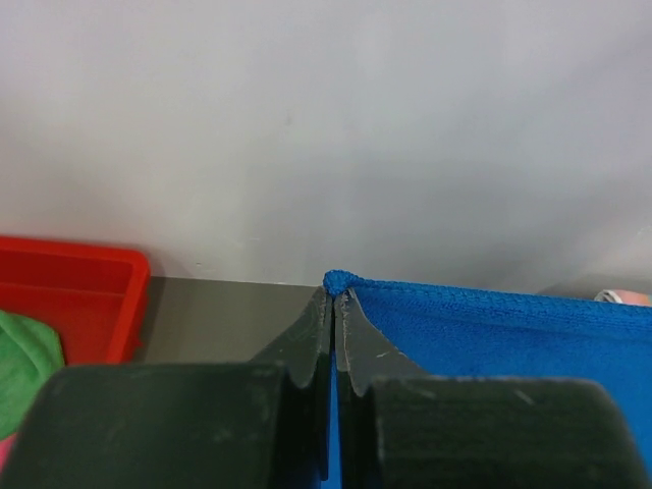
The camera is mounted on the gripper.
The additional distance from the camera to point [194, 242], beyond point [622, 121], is 13.7 centimeters.
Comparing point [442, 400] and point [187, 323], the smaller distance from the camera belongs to point [442, 400].
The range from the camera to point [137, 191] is 32.3 centimeters.
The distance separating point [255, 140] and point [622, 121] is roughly 24.5 centimeters.
